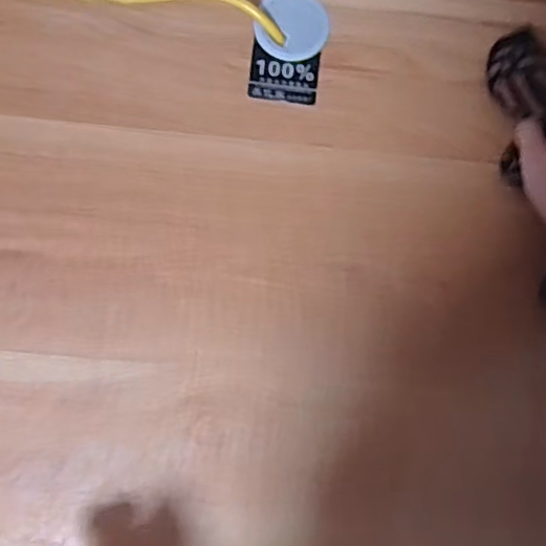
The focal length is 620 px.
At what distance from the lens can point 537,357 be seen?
0.50 m

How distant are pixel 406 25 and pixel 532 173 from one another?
17.5 centimetres

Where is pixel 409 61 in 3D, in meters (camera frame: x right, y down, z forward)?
(0.120, -0.188, 0.540)

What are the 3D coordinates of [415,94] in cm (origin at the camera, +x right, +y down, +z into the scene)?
(12.4, -15.6, 53.5)

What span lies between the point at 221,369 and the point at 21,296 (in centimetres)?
17.2

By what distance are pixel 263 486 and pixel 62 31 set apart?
1.349ft

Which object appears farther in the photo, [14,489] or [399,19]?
[399,19]

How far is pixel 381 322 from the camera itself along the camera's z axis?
52.2cm

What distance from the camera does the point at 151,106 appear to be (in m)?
0.52

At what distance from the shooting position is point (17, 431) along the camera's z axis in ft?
1.63

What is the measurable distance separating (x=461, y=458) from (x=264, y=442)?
154mm

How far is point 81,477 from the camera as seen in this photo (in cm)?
49.9

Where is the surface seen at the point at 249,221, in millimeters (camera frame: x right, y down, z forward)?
(-19, -44, 517)

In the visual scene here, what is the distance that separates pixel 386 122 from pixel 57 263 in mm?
300

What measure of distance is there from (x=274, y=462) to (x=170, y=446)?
8.3cm

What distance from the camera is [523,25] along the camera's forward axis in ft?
1.78

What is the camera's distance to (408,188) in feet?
1.72

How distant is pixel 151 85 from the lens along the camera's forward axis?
0.52 metres

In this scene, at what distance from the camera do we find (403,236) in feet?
1.72
